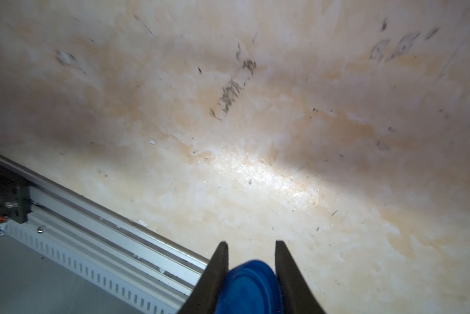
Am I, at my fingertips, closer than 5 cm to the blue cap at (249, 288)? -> Yes.
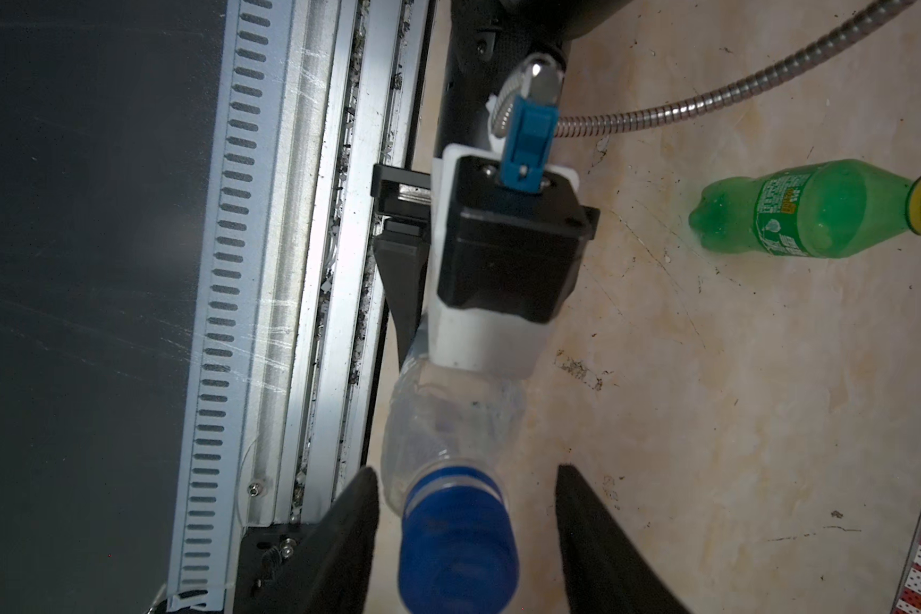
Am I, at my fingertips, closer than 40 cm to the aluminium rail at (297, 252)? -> Yes.
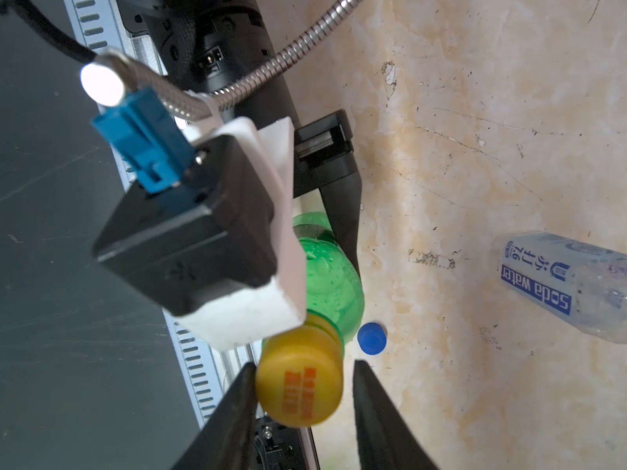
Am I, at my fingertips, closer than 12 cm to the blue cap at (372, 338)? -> No.
